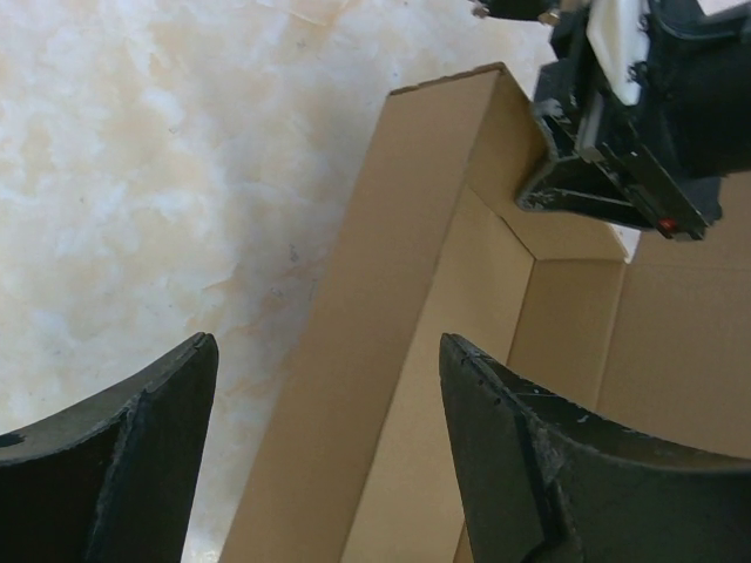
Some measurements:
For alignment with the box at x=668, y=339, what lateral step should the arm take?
right by 19.1 cm

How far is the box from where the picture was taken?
~28.0 cm

